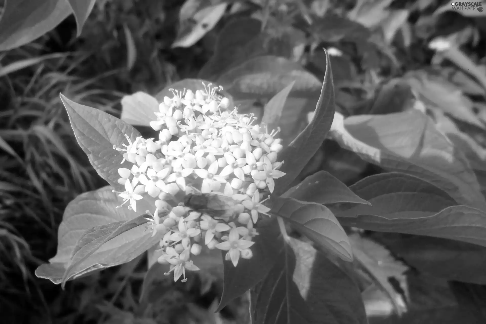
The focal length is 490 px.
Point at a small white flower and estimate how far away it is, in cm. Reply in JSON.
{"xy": [234, 246], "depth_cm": 14.3}
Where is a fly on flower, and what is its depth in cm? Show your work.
Location: (211, 204)
Edges: (183, 200), (236, 208)
Size in the image = √((236 − 183)² + (208 − 200)²) = 54 px
Real size ≈ 1.5 cm
Distance = focal length × real size / size in the image = 490 × 1.5 / 54 = 13.6 cm
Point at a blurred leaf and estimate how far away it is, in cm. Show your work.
Location: (308, 137)
Edges: (278, 195), (328, 56)
Size in the image = √((328 − 278)² + (195 − 56)²) = 148 px
Real size ≈ 4.4 cm
Distance = focal length × real size / size in the image = 490 × 4.4 / 148 = 14.6 cm
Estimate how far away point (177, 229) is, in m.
0.147
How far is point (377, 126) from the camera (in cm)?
20.2
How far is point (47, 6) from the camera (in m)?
0.180
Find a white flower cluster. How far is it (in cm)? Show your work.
Location: (202, 172)
Edges: (197, 269), (205, 87)
Size in the image = √((205 − 197)² + (269 − 87)²) = 182 px
Real size ≈ 5.5 cm
Distance = focal length × real size / size in the image = 490 × 5.5 / 182 = 14.8 cm
